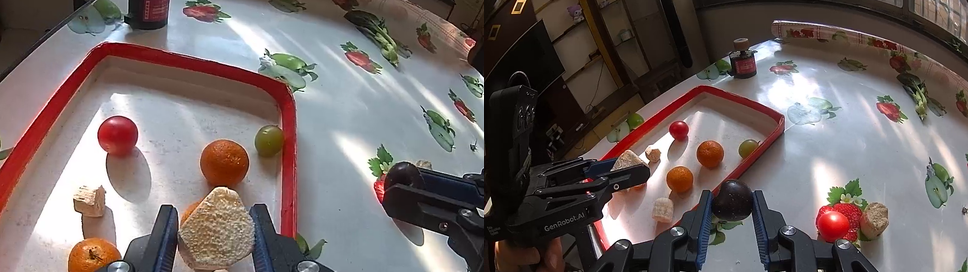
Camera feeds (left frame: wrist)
the red tomato near (x=118, y=135) est. width (cm): 3.2
3D distance between the red tomato near (x=118, y=135) and the red-rimmed tray near (x=288, y=149) (cm): 13.9
the red tomato near (x=118, y=135) z-depth (cm): 21.5
